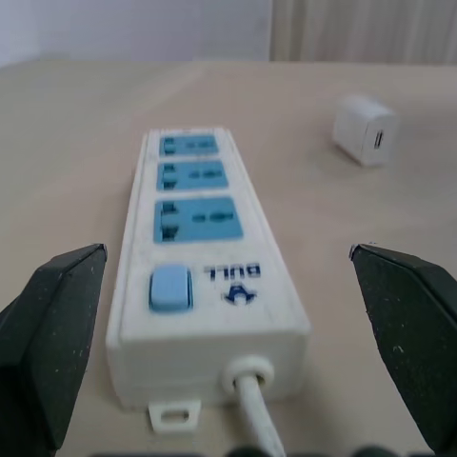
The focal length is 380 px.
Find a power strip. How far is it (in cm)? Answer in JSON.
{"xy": [208, 311], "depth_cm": 10.4}
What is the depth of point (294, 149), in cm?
28.6
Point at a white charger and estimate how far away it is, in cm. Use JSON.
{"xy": [367, 126], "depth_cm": 24.2}
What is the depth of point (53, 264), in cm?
8.3
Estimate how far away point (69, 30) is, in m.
0.81
